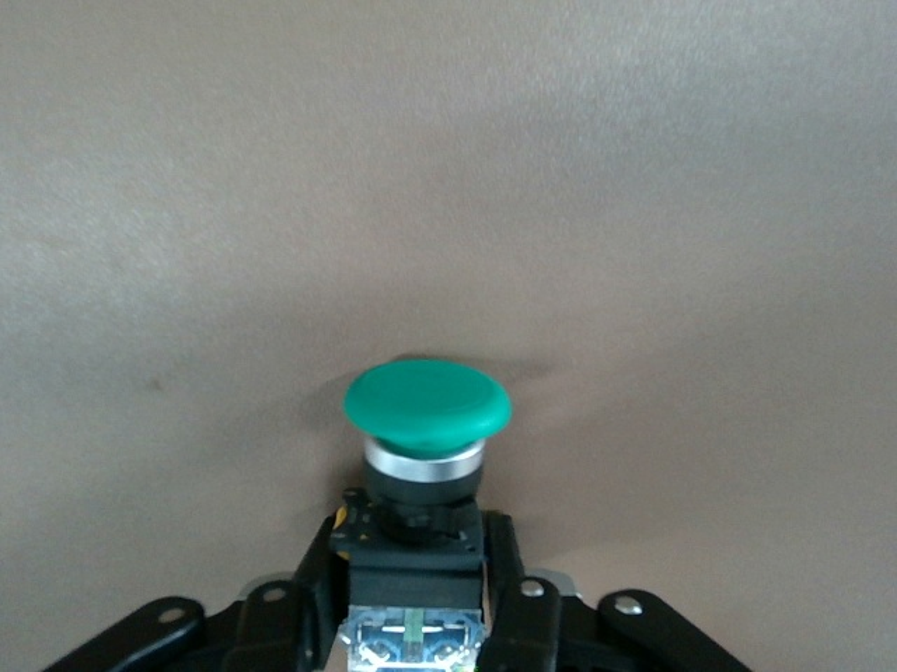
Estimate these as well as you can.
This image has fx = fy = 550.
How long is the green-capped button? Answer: about 3.8 centimeters
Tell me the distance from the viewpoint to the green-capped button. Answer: about 12.0 centimeters
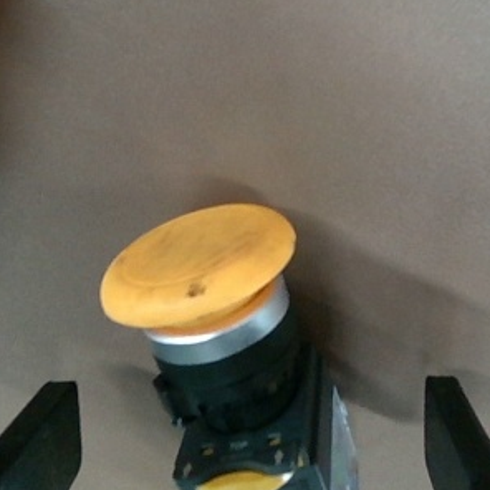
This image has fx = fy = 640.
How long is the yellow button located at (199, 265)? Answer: about 3.8 centimeters
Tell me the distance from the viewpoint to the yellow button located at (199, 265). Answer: about 12.1 centimeters
